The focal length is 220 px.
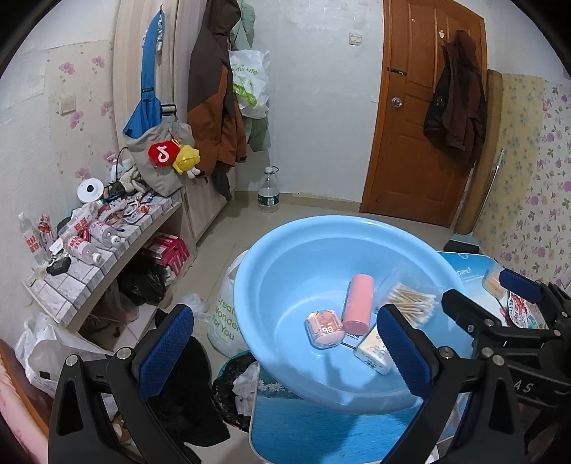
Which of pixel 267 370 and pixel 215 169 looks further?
pixel 215 169

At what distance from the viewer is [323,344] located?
22.9 cm

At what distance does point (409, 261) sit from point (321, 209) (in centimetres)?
144.8

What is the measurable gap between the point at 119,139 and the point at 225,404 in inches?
50.14

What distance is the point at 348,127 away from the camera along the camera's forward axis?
1.338 m

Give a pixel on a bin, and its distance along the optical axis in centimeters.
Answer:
[239,389], 50.1 centimeters

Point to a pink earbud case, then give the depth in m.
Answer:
[324,329], 0.236 m

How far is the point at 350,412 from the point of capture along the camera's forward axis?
0.349 ft

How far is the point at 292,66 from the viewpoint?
1122 millimetres

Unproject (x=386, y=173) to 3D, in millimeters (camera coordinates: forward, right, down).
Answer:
(1475, 764, -513)

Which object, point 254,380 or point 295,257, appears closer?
point 295,257

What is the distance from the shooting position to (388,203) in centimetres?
161.1

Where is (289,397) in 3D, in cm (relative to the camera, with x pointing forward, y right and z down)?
(19.2, 0.5, 16.7)

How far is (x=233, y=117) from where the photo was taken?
0.854 m

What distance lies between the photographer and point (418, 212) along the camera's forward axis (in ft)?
5.250

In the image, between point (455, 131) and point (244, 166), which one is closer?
point (455, 131)

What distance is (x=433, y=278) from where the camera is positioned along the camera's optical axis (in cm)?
23.8

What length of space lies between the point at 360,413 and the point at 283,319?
0.177 metres

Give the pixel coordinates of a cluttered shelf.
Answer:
(89, 232)

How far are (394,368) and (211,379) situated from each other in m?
0.676
